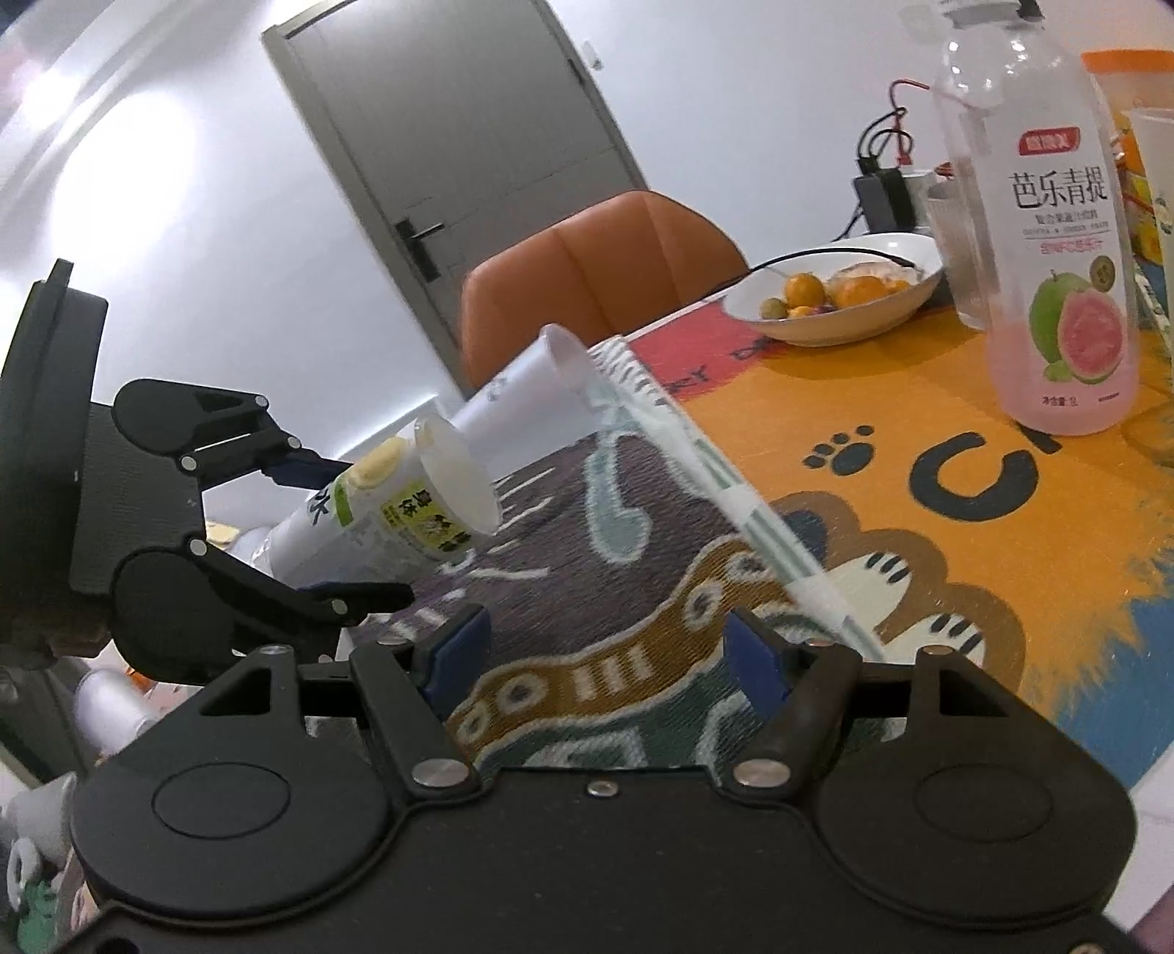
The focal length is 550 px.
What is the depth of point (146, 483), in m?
0.15
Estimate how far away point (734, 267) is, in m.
0.78
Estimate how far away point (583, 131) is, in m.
1.50
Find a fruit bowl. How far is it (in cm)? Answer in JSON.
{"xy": [870, 319], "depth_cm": 33.6}
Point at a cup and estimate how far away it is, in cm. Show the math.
Pixel: (532, 412)
Edge pixels: (505, 368), (563, 447)
Size in the image = √((563 − 505)² + (447 − 368)²) = 98 px
True size ≈ 6.9 cm
Depth = focal length × true size ÷ size in the image = 550 × 6.9 ÷ 98 = 38.7 cm
